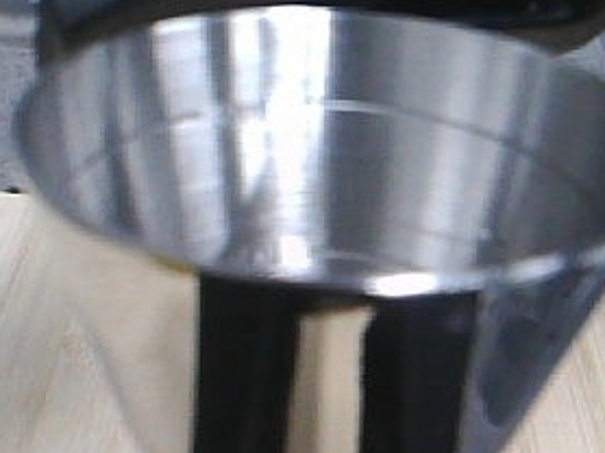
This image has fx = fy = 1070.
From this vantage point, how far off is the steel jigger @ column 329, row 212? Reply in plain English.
The distance from the camera to the steel jigger @ column 329, row 212 is 0.104 meters.
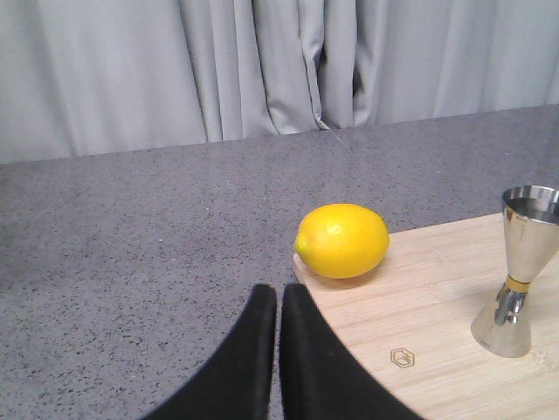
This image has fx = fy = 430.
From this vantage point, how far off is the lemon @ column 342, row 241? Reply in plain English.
The distance from the camera to the lemon @ column 342, row 241 is 0.343 meters.
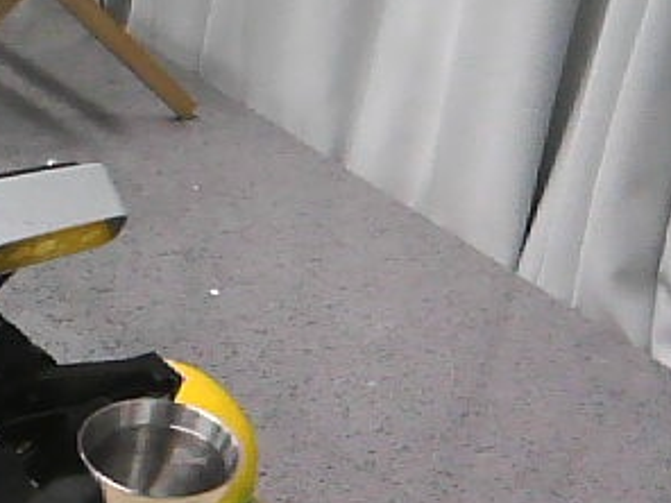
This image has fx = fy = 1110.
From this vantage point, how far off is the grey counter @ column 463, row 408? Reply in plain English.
The distance from the camera to the grey counter @ column 463, row 408 is 0.646 meters.
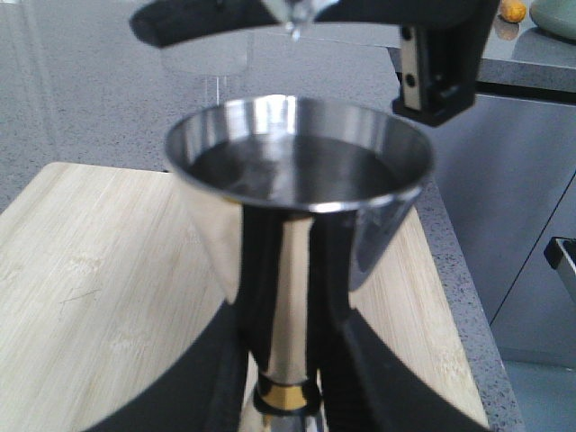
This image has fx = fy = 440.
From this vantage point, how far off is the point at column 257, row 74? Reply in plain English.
The distance from the camera to the point at column 257, row 74 is 0.576 meters.
